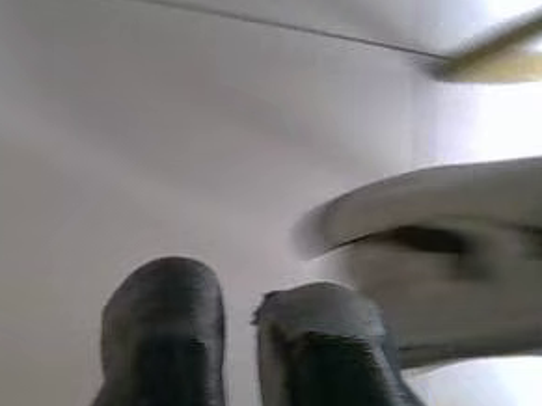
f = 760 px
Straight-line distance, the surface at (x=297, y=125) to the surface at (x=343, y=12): one hundred forty millimetres.
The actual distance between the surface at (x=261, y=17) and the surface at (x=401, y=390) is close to seven hundred sixty-seven millimetres.
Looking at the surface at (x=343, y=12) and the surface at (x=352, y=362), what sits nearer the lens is the surface at (x=352, y=362).
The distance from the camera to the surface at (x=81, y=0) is seven hundred fifty-eight millimetres.
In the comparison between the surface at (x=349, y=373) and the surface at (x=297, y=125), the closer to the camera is the surface at (x=349, y=373).
